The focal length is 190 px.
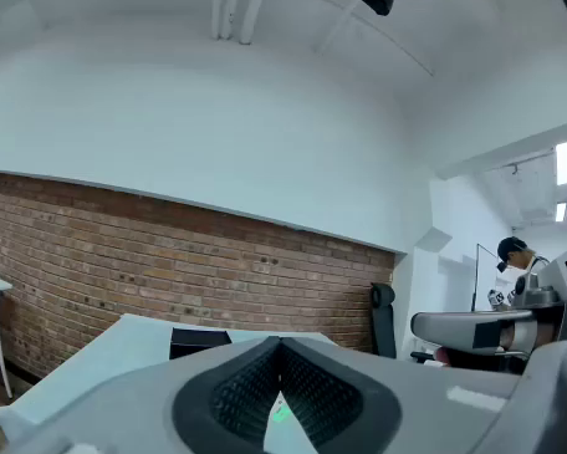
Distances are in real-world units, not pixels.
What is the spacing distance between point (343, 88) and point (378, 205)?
103.0 cm

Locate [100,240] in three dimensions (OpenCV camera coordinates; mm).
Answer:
(-1001, 49, 769)

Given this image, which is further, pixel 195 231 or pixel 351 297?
pixel 351 297

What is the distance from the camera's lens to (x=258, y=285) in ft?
3.414

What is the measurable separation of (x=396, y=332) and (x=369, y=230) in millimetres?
855

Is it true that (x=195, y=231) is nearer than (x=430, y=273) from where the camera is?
Yes

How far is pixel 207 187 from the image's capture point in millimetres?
898

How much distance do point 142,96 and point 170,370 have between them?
1386mm

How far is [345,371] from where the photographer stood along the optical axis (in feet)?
0.193

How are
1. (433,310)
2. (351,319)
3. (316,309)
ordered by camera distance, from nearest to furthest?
(316,309), (351,319), (433,310)

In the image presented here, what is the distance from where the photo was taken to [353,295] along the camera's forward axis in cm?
126.5

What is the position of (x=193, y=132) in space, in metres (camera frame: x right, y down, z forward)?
(-0.478, -0.521, 0.910)

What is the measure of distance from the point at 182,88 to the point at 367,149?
1.324 meters

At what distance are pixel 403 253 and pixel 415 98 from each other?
176.5cm

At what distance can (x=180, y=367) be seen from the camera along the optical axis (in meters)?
0.058

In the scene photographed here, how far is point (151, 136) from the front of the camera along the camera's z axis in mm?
829

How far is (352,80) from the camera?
1.465 metres

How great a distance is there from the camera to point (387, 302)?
3.631 ft

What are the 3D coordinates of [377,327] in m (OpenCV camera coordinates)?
(0.577, 0.597, 0.973)

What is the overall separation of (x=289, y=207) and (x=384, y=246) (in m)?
0.778

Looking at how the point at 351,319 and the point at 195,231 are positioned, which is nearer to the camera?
the point at 195,231

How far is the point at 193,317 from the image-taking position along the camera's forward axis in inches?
34.72

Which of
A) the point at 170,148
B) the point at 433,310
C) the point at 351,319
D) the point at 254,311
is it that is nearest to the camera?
the point at 170,148
